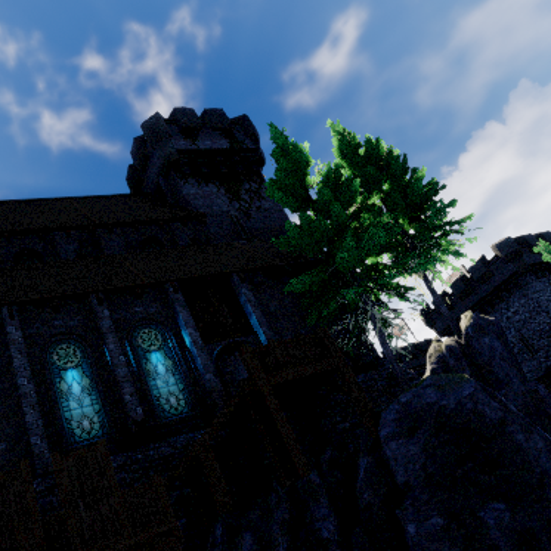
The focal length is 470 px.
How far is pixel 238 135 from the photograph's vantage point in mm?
31785

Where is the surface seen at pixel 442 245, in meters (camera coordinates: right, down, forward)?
(7.40, -1.26, 22.89)

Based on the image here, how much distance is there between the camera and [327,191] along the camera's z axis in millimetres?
18361

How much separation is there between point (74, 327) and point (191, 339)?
418 cm

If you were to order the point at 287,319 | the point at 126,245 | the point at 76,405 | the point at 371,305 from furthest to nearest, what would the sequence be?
the point at 126,245
the point at 287,319
the point at 371,305
the point at 76,405

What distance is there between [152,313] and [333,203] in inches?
307

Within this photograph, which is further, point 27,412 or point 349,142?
point 349,142

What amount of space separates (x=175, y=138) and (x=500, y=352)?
20.9m

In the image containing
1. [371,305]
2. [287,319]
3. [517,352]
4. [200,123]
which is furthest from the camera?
[517,352]

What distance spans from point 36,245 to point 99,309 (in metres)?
7.17

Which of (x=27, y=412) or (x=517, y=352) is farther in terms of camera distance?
(x=517, y=352)

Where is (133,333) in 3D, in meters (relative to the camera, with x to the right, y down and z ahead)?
(-5.23, 2.11, 16.71)

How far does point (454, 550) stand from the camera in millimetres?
12591

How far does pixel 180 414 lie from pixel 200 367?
72.8 inches

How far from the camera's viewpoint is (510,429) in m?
13.7

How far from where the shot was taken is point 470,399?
44.9 feet

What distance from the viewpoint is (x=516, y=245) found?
140ft

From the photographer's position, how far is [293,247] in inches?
787

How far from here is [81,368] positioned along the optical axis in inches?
593

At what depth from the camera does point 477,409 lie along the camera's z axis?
13.6m

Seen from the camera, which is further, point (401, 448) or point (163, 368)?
point (163, 368)

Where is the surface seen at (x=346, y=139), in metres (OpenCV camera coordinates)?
(3.44, -6.86, 25.50)

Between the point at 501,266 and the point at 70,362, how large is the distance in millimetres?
38554
